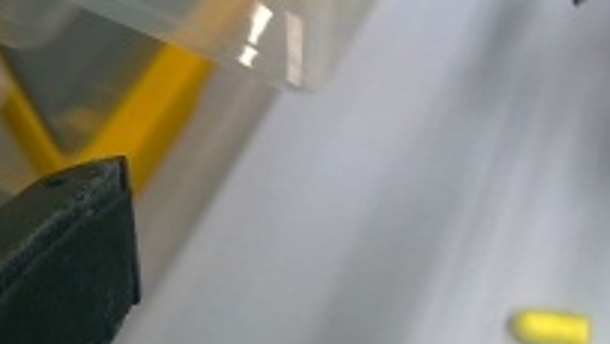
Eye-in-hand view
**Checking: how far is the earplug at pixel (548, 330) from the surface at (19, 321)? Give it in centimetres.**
About 18.6 centimetres.

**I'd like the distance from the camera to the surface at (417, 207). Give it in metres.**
That's 0.252 metres.

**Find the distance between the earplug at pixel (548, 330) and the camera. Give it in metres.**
Roughly 0.214 metres from the viewpoint.

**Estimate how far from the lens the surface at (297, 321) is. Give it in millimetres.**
It's 230 millimetres away.

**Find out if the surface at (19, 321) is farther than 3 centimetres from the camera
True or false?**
true

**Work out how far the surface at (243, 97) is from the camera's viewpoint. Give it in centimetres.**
It's about 28.0 centimetres away.

